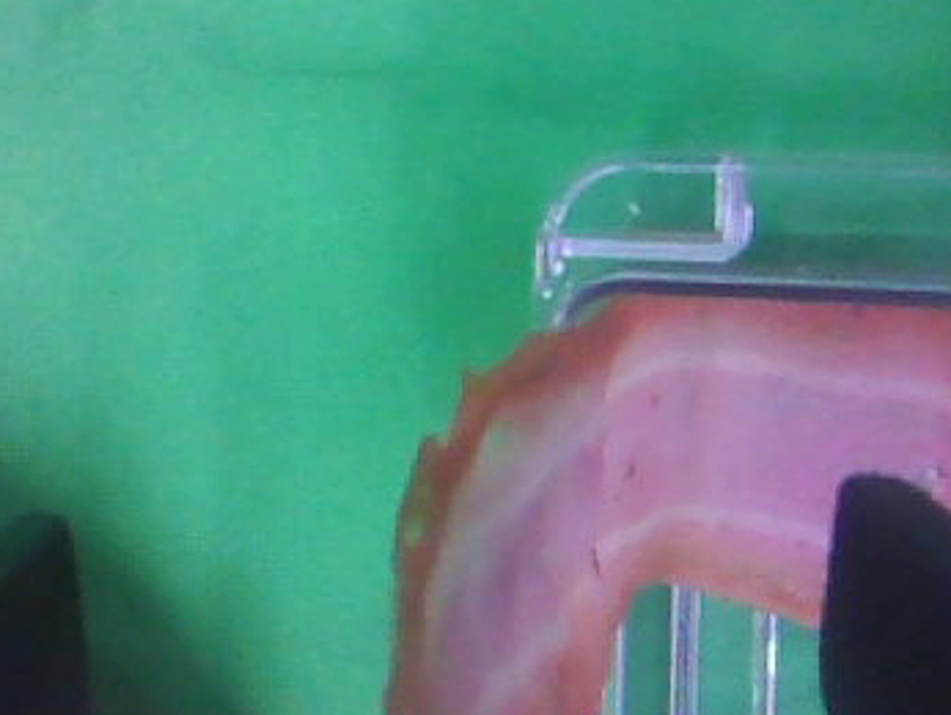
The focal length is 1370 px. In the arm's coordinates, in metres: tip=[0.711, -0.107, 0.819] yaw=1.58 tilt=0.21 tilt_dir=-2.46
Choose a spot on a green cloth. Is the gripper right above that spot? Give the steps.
Green cloth: at (92, 42)
Where the gripper would land: (427, 596)
Offset right in the image ≈ -0.060 m
Offset up in the image ≈ 0.042 m
Image right, in the arm's axes = (cos(yaw), sin(yaw)) = (cos(1.58), sin(1.58)) = (-0.009, 1.000)
Image up, in the arm's axes = (-sin(yaw), cos(yaw)) = (-1.000, -0.009)
Move = offset right * image right + offset up * image up = -0.060 * (-0.009, 1.000) + 0.042 * (-1.000, -0.009) = (-0.041, -0.060) m
Goal = tip + move = (0.711, -0.107) + (-0.041, -0.060) = (0.670, -0.167) m
Length of the move = sqrt((-0.041)^2 + (-0.060)^2) = 0.073 m
Lined up (within 0.02 m)? 0.073 >= 0.02, so no
